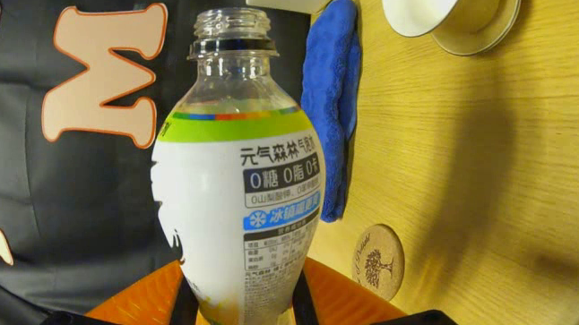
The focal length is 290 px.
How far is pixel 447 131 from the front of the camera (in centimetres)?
18.0

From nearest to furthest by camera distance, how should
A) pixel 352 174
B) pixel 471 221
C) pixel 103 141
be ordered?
1. pixel 471 221
2. pixel 352 174
3. pixel 103 141

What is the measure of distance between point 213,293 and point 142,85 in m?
0.564

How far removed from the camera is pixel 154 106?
53.7cm

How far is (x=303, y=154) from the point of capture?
0.079 metres

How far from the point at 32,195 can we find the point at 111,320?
69.2 cm

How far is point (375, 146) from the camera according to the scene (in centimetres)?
29.0

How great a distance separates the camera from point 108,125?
0.515 m

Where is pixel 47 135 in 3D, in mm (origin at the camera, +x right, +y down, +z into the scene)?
(-538, -57, 471)

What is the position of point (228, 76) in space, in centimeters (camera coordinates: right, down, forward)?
(-1.8, -2.9, 8.1)

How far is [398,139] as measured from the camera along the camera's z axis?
245mm

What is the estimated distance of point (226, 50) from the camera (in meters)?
0.077

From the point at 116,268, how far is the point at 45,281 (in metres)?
0.275

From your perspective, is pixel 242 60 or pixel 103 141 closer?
pixel 242 60

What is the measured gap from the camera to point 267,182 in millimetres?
73

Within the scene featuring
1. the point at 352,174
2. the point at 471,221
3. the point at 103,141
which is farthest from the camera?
the point at 103,141

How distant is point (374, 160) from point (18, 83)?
74.9 cm

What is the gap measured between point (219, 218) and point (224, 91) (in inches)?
1.60

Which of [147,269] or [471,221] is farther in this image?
[147,269]

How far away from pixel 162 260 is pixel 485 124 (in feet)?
2.263

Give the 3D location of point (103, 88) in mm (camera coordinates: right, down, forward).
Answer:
(-390, -175, 495)

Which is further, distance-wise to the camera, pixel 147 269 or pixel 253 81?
pixel 147 269

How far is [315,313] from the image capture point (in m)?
0.089
